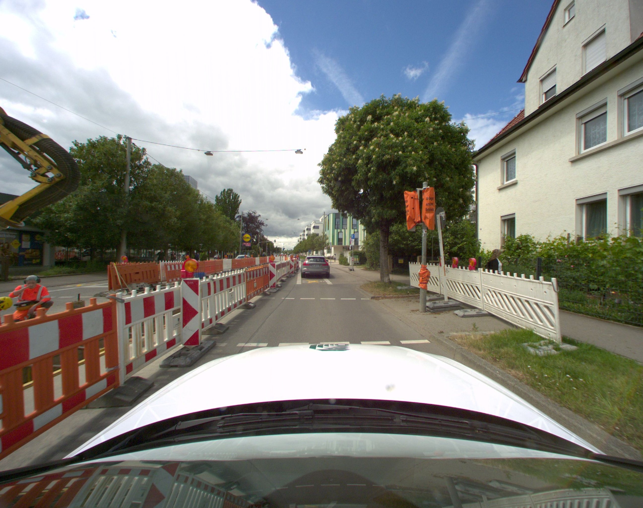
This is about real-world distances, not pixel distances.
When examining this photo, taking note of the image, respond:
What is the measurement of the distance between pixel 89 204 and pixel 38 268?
6.65 metres

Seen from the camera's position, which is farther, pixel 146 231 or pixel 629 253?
pixel 146 231

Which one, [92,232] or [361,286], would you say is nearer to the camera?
[361,286]

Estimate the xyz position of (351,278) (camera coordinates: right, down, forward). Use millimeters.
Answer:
(1577, 1610, 15163)

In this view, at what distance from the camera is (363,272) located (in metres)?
19.8

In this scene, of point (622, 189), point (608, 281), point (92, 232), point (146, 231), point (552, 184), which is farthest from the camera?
point (146, 231)

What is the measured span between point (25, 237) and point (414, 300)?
2528 centimetres

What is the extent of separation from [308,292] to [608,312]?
8.35 m

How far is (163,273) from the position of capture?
1191 cm

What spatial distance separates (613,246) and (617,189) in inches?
160

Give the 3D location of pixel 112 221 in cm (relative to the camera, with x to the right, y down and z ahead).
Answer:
(-1464, -213, 1646)

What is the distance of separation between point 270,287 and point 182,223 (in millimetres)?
18814

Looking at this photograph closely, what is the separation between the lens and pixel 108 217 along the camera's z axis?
16.4 m

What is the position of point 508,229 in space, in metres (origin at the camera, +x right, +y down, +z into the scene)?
(9.47, -1.19, 12.48)

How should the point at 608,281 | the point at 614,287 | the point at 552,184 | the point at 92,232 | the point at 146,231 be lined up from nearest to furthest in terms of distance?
the point at 614,287
the point at 608,281
the point at 552,184
the point at 92,232
the point at 146,231

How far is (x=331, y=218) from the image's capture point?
58.8 m

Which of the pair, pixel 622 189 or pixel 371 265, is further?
pixel 371 265

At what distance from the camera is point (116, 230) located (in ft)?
55.0

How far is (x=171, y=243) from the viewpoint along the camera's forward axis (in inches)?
1047

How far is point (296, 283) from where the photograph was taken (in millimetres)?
12766

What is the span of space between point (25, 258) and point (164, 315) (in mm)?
22499

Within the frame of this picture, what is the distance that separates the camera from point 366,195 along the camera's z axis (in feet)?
32.2

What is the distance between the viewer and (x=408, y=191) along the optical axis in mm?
7321
